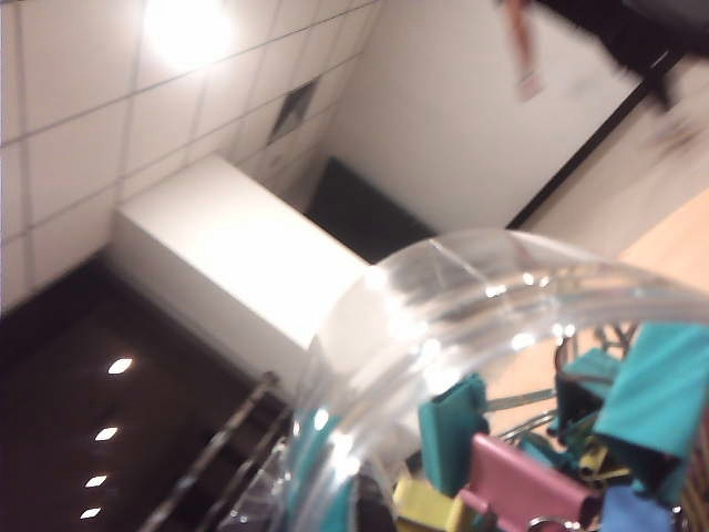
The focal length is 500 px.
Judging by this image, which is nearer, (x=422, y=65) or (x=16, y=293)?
(x=16, y=293)

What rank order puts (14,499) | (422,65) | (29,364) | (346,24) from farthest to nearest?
(422,65) → (346,24) → (29,364) → (14,499)

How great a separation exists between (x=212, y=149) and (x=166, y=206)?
18.10 inches

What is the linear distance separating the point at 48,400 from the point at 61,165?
1.43 meters

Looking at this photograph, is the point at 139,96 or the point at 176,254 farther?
the point at 176,254

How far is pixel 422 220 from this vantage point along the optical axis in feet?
15.49

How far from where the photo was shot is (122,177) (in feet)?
7.88

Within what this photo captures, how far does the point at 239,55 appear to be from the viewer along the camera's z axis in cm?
255.6

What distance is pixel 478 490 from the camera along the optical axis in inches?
5.06

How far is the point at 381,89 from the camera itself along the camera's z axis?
13.303ft

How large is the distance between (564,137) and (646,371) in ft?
14.14

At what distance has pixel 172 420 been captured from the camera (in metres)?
2.94

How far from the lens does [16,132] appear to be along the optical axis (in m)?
1.72

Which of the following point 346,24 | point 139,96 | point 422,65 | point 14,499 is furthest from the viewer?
point 422,65

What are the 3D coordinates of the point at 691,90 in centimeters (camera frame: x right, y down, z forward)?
(214.6, -115.8, 329.9)

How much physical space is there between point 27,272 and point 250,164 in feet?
5.27

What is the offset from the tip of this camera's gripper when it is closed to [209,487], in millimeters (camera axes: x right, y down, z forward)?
(-855, 1197, 2744)

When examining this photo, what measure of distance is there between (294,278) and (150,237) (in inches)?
31.63

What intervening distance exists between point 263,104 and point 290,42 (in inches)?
15.74

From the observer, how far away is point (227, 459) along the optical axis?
2949 mm

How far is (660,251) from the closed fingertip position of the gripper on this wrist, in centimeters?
51.1

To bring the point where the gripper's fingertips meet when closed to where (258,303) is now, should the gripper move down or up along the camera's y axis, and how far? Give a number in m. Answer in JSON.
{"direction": "down", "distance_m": 0.160}

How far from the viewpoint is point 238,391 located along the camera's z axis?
318.4cm

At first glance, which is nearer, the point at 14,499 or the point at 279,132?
the point at 14,499

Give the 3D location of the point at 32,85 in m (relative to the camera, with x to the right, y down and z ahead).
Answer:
(-1.087, -0.595, 1.653)

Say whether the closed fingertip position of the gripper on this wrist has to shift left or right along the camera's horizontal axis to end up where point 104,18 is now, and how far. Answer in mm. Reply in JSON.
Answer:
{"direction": "left", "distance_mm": 876}

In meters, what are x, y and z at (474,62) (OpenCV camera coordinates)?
(0.824, -1.523, 3.760)
